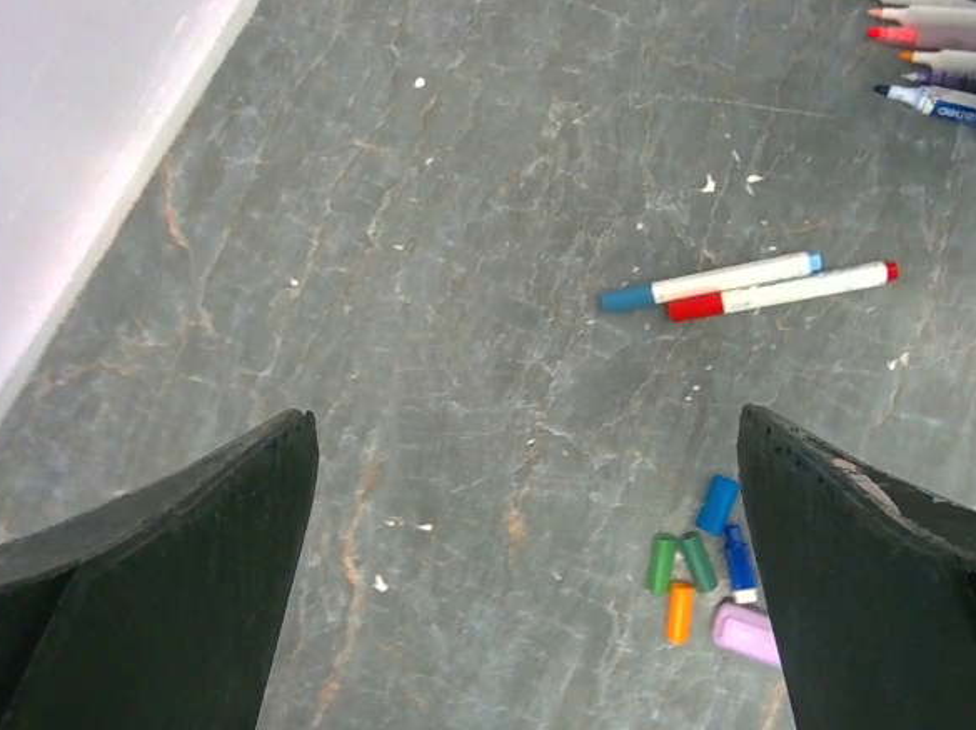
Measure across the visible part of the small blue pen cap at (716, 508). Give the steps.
True span ≈ 3.2 cm
Opposite edges: (707, 532), (728, 478)
Span in the image = √((728 - 707)² + (532 - 478)²) = 58 px
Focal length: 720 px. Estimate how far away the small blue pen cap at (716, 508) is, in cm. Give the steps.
Distance = focal length · true span / span in the image = 720 · 3.2 / 58 = 39.7 cm
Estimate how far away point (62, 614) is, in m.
0.068
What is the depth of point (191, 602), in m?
0.093
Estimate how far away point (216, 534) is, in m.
0.101
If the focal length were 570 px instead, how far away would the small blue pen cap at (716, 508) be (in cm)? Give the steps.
Distance = focal length · true span / span in the image = 570 · 3.2 / 58 = 31.4 cm
